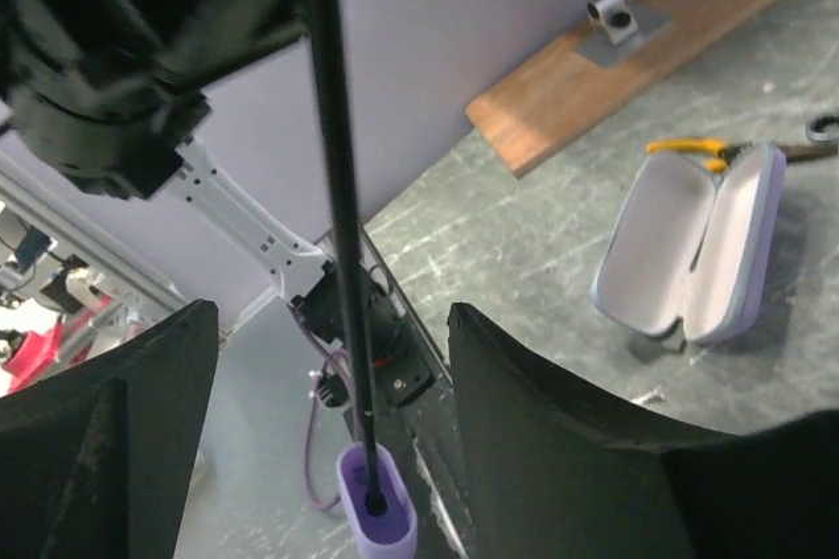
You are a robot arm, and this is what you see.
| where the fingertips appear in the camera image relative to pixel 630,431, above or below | above |
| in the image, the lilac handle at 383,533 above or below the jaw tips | below |
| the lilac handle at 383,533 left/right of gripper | right |
